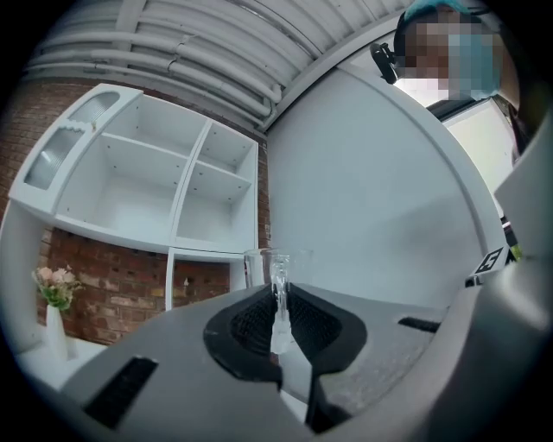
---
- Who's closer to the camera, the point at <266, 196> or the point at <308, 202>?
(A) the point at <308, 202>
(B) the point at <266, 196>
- A
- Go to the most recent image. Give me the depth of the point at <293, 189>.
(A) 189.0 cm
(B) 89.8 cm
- B
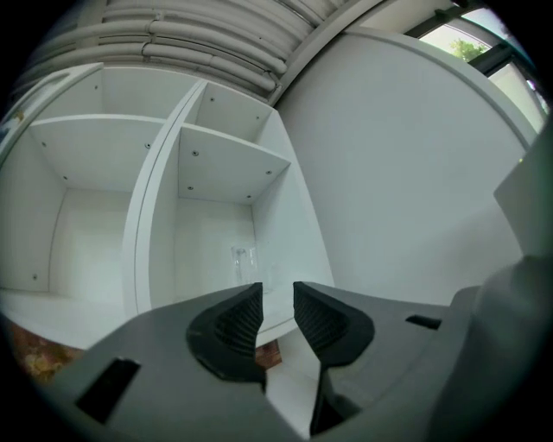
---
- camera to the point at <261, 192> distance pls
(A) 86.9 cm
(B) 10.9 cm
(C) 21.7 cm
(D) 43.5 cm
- D
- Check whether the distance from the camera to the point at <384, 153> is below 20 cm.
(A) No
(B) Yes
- A
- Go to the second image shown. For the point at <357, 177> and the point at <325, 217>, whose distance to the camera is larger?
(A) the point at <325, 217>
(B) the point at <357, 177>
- A
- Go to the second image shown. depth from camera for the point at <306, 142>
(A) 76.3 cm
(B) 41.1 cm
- A
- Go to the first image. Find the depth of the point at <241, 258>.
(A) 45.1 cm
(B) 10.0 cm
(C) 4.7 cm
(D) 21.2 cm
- A
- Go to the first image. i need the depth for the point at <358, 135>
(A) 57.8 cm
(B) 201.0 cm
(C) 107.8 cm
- A
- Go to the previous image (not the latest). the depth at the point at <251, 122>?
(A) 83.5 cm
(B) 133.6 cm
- B
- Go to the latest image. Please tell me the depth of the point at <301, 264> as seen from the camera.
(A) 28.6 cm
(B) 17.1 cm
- A
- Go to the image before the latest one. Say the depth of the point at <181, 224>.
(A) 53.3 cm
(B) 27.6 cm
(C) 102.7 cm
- A
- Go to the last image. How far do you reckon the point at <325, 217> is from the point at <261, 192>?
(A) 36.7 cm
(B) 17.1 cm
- A
